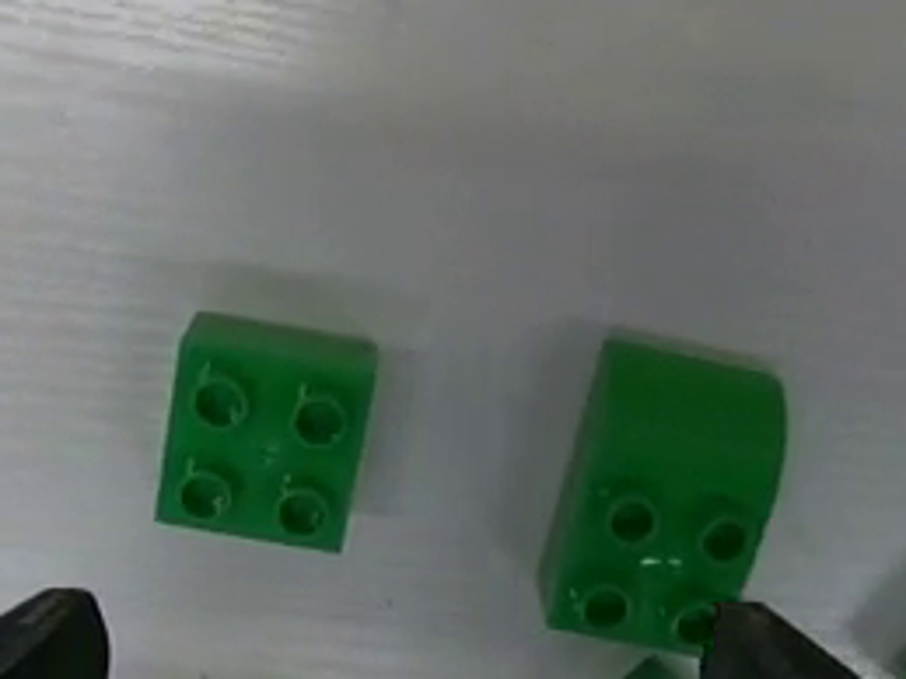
**To slide the green lego at <267, 400> away from the centre of the photo, which side of it should you push on, left or right?
A: right B: left**
A: right

**Where should a highlight box go to cover the green lego at <267, 400>, left or right?
A: left B: right**
A: left

